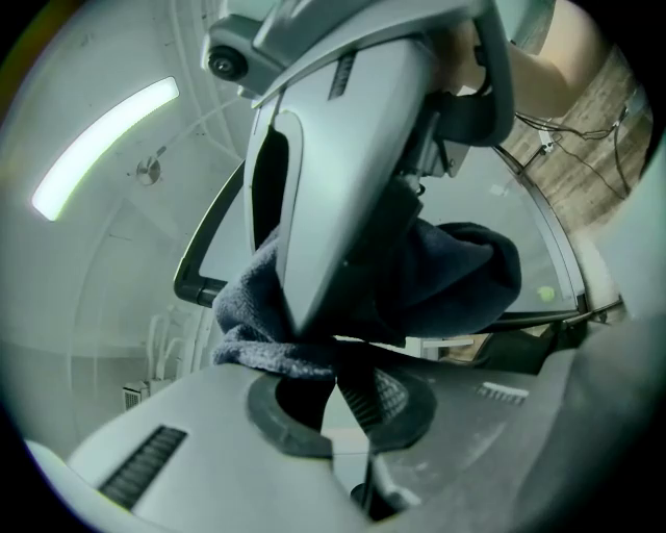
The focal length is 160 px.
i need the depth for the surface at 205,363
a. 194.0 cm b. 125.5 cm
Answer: b
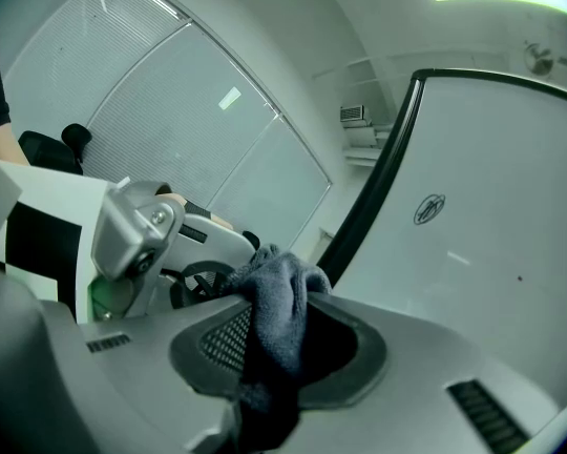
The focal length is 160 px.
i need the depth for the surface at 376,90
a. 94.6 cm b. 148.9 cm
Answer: b
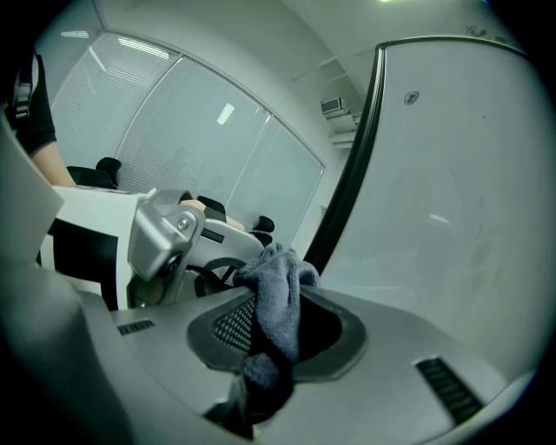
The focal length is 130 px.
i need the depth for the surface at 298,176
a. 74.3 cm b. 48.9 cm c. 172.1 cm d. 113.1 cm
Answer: c
